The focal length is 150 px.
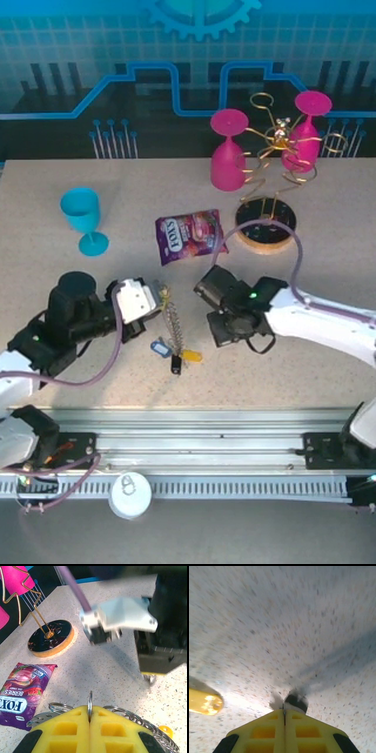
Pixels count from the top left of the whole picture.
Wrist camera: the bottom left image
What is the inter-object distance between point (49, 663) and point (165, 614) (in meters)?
0.34

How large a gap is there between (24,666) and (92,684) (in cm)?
19.0

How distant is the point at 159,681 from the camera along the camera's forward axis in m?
0.29

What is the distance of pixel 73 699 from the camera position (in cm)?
32.4

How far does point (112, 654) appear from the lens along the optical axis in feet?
1.24

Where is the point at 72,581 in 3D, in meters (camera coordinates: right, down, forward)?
(-0.018, -0.067, 0.130)

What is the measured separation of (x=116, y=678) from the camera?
1.073ft

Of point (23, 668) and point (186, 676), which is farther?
point (23, 668)

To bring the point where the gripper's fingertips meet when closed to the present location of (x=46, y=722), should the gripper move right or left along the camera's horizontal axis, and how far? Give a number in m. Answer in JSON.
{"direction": "left", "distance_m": 0.020}

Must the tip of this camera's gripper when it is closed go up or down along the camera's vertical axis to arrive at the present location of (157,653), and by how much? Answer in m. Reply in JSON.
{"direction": "up", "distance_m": 0.040}

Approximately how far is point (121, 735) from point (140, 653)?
12.6cm

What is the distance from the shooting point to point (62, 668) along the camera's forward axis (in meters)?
0.39

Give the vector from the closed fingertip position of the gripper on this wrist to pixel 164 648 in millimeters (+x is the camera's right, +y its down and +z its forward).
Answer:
(67, -44, 48)

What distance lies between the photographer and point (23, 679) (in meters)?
0.36

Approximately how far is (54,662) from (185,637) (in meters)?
0.34

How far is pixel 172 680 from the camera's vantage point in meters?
0.29

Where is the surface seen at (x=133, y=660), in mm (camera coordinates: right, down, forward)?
(91, 3, 345)

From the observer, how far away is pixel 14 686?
357mm

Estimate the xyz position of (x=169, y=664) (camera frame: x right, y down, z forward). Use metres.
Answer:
(0.093, 0.006, 0.188)

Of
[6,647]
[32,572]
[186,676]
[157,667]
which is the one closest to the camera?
[157,667]

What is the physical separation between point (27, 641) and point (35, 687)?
0.25 metres

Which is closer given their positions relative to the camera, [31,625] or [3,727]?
[3,727]

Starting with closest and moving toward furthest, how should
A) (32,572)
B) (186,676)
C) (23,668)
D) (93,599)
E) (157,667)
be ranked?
1. (157,667)
2. (186,676)
3. (23,668)
4. (93,599)
5. (32,572)

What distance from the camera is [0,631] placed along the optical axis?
572 millimetres

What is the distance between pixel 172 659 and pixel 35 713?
0.30 meters

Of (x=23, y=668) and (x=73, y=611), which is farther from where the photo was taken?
(x=73, y=611)

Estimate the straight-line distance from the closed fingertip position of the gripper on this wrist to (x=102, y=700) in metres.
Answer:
0.22
